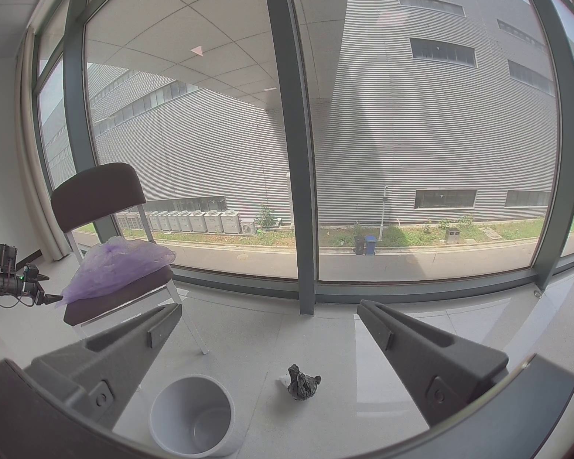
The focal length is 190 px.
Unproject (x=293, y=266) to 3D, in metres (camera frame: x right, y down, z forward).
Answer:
(0.033, 0.183, 0.954)

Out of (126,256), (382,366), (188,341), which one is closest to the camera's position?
(126,256)

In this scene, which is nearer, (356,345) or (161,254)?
(161,254)

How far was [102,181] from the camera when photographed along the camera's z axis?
1.753 ft

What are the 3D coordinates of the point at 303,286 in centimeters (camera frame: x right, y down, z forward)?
(6.8, 23.2, 77.6)

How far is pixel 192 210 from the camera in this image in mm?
942

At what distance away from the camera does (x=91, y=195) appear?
1.679 feet

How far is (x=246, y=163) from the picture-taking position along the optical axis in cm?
76.7

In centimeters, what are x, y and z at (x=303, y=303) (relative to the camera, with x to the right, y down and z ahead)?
(7.4, 32.1, 81.9)

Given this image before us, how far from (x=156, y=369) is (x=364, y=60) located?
142.3cm

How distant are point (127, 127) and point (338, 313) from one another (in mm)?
1506

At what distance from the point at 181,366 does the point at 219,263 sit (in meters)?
0.579

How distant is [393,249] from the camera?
793 mm

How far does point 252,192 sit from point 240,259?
391 mm

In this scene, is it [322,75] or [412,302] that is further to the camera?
[412,302]

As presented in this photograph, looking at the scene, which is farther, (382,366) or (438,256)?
(438,256)

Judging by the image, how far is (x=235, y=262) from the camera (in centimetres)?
103.5

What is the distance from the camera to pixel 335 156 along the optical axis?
673mm

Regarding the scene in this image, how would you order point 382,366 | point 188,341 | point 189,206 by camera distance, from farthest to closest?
point 189,206
point 188,341
point 382,366

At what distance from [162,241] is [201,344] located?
30.17 inches

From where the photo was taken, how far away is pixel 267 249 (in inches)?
37.14

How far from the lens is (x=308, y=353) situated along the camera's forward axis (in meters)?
0.685

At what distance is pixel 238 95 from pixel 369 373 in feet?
3.786
